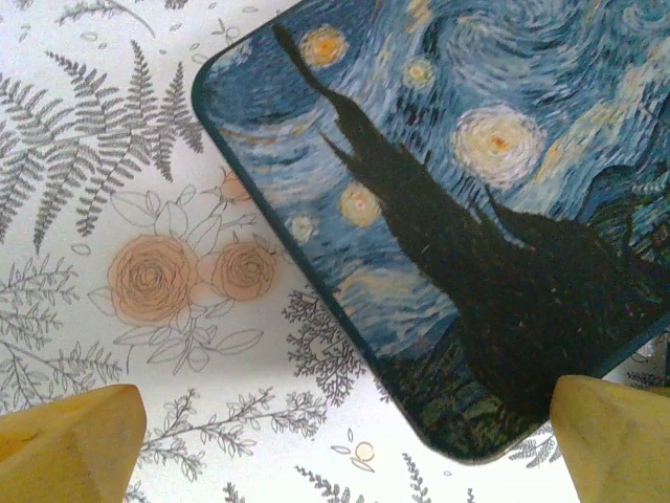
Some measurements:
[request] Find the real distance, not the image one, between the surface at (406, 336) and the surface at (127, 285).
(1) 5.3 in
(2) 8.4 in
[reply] 1
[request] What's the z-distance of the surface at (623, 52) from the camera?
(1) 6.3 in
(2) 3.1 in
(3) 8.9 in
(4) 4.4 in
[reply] 4
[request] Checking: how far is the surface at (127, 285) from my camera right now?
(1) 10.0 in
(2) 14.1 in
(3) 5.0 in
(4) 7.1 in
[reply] 4
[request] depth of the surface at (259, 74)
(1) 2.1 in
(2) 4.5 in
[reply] 2
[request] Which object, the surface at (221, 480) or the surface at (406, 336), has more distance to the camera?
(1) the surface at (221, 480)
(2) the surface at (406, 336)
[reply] 1
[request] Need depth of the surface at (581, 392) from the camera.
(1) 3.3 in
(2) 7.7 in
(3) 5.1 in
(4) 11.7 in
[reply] 1
